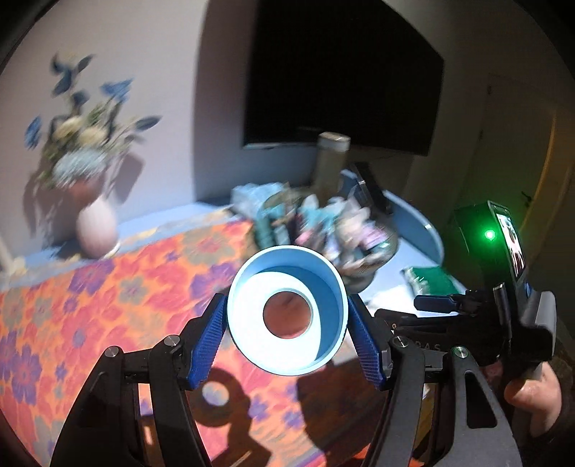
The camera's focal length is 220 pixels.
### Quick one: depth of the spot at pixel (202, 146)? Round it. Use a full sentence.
From the lens, the spot at pixel (202, 146) is about 18 in away.

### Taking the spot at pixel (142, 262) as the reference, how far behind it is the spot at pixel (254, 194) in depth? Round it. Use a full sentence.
Depth-wise, the spot at pixel (254, 194) exceeds the spot at pixel (142, 262) by 5 in.

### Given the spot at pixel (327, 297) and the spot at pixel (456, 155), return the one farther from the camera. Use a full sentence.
In this photo, of the spot at pixel (327, 297) and the spot at pixel (456, 155), the more distant one is the spot at pixel (456, 155).

